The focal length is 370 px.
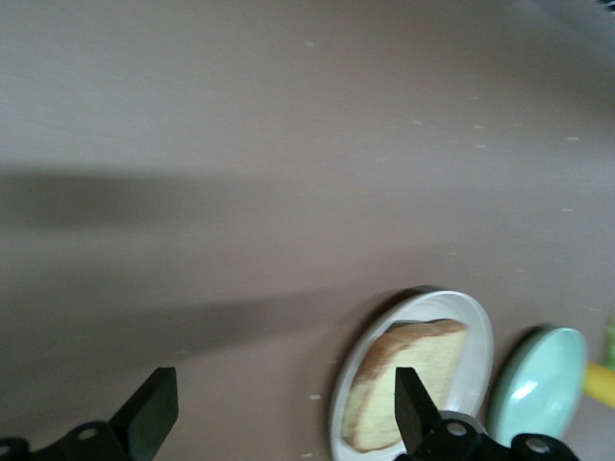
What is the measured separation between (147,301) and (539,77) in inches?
17.16

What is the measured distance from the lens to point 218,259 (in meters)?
0.25

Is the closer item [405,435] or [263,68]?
[405,435]

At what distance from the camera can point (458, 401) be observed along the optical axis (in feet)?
1.32

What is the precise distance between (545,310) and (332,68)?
437mm

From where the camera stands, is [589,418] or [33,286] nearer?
[33,286]

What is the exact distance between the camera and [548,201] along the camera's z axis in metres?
0.45

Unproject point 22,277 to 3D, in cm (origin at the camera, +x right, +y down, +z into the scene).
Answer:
(-14.9, 2.2, 19.1)

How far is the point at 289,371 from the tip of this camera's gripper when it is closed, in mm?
136

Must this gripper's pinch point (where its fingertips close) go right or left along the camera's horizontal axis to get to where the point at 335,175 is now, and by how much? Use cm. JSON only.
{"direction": "right", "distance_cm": 2.9}

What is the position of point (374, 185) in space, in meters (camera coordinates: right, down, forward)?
(0.052, -0.040, 0.303)

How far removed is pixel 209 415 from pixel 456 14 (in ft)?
1.24

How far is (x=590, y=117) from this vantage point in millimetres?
464

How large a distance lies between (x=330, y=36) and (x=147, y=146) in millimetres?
146

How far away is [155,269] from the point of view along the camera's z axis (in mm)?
225

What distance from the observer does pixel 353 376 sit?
0.29 metres

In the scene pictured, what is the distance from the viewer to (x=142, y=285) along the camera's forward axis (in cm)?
22.3

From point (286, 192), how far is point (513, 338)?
37.6cm

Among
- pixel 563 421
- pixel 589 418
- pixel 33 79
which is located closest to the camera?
pixel 33 79

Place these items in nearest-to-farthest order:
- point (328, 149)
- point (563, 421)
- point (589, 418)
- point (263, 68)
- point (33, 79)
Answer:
point (33, 79), point (263, 68), point (328, 149), point (563, 421), point (589, 418)

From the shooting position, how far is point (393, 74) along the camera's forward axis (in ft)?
0.96

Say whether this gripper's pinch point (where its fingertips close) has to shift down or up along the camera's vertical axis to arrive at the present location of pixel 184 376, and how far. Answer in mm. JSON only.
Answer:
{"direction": "down", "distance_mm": 33}

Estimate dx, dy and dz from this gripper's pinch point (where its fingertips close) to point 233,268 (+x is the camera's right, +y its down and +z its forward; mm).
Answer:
(-42, -39, 88)

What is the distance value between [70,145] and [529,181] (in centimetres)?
43.7

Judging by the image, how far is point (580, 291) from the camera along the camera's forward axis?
54.3cm

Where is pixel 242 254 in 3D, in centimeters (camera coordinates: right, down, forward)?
(-4.6, 1.3, 25.4)

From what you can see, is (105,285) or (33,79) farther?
(105,285)
